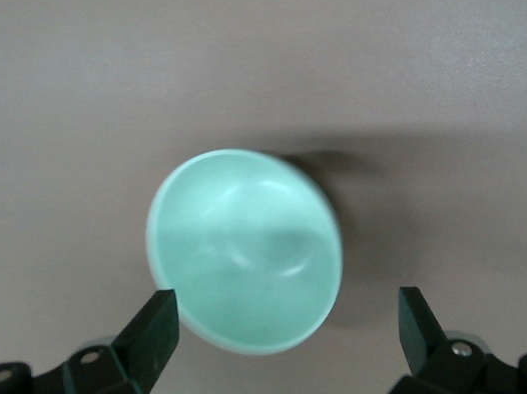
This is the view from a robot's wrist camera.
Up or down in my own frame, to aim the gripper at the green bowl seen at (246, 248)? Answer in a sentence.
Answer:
In the gripper frame, the vertical direction toward the green bowl seen at (246, 248) is down.
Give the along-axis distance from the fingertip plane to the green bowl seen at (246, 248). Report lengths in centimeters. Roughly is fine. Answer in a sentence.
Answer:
The along-axis distance from the fingertips to the green bowl seen at (246, 248) works out to 13 centimeters.
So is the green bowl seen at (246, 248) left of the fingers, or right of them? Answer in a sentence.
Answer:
Aligning the TCP with the green bowl seen at (246, 248) requires a shift to the left.
